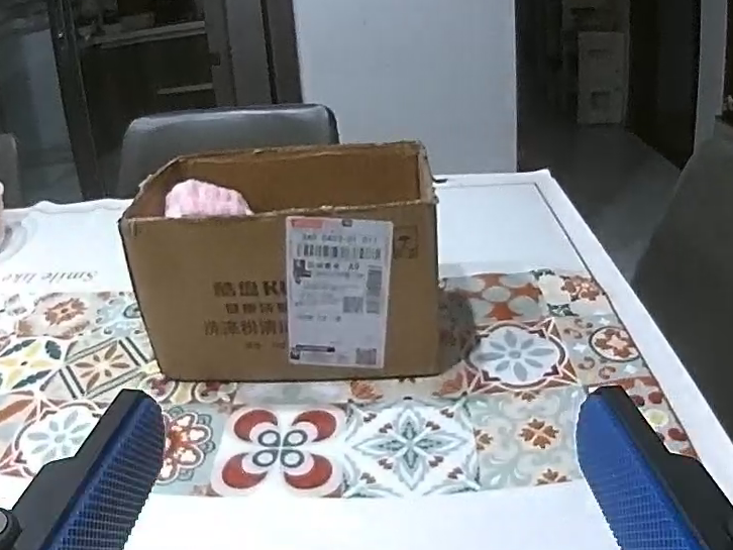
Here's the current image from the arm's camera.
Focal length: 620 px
Input: Hit the brown cardboard box at <221, 301> from its left side, as seen in the image: would it move toward the picture's middle?
(A) yes (B) no
Output: (A)
Input: Which direction, left or right, would you tug the brown cardboard box at <221, 301> to get it farther from the middle of the image?
(A) left (B) right
Output: (A)
